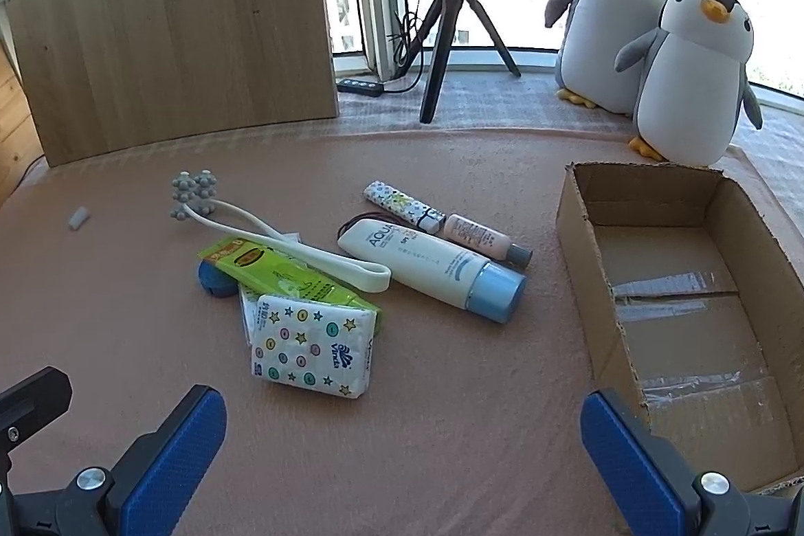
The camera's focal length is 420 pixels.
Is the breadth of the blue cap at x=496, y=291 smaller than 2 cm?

No

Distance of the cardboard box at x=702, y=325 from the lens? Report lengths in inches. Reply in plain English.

The distance between the lens and the cardboard box at x=702, y=325 is 10.5 in.

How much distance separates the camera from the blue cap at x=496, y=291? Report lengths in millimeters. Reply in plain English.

The estimated depth of the blue cap at x=496, y=291 from the camera is 280 mm.

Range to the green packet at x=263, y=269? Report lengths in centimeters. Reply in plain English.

The distance between the lens and the green packet at x=263, y=269 is 31.1 cm.

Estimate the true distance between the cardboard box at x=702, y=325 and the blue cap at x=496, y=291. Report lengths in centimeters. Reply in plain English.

The direct distance between the cardboard box at x=702, y=325 and the blue cap at x=496, y=291 works out to 17.4 cm.

